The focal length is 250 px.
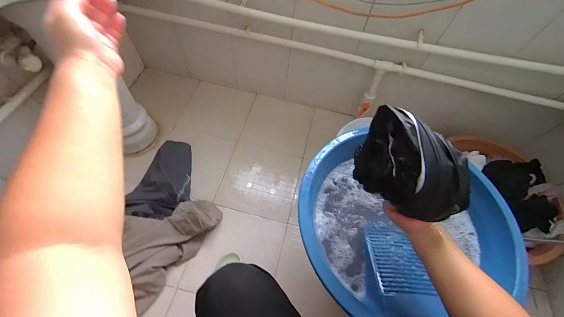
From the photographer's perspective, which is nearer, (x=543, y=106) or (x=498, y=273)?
(x=498, y=273)

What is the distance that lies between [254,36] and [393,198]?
85.7cm

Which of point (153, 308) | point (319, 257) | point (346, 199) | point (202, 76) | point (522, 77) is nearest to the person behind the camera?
point (319, 257)

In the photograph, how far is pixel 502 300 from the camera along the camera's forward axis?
364 millimetres

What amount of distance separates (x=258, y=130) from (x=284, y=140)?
0.135 meters

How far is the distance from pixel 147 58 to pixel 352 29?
98.4 centimetres

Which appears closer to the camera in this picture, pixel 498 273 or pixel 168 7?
pixel 498 273

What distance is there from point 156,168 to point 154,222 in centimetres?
25.4

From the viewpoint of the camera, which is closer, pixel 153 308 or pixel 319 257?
pixel 319 257

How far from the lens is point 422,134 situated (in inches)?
15.11

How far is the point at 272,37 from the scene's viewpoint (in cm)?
98.8

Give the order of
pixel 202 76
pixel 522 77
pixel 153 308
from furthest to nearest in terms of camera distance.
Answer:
pixel 202 76 → pixel 522 77 → pixel 153 308

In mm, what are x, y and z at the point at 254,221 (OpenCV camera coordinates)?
(-105, 239, 956)

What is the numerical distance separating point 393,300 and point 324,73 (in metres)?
0.860

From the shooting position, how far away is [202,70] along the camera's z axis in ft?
4.245

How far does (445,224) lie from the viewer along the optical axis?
645 millimetres

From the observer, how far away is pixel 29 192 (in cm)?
20.4

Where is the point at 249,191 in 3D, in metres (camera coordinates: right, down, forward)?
(-0.131, 0.134, 1.023)

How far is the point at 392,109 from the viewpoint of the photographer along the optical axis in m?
0.387

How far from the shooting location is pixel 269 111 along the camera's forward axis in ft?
4.027

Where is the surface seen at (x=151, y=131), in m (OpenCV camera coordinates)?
(-0.555, -0.114, 1.068)

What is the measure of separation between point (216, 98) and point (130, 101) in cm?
41.8

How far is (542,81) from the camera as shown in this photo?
0.829 metres
